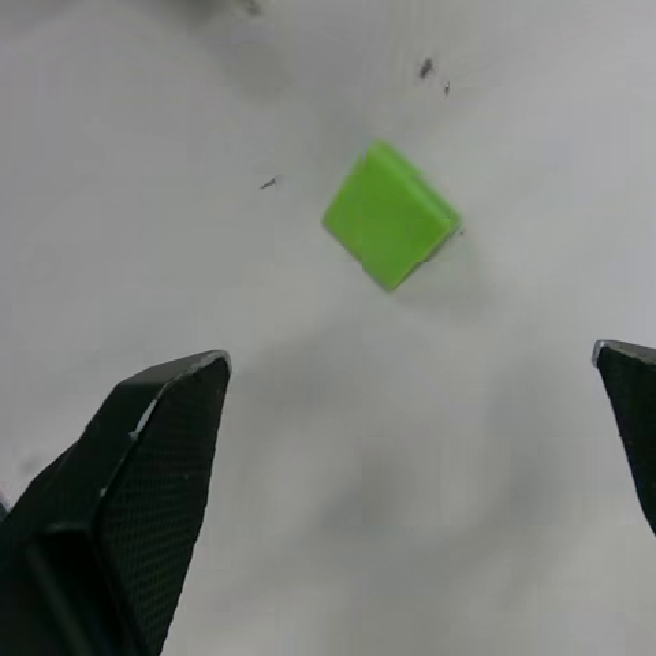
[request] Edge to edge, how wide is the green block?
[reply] Approximately 0.032 m.
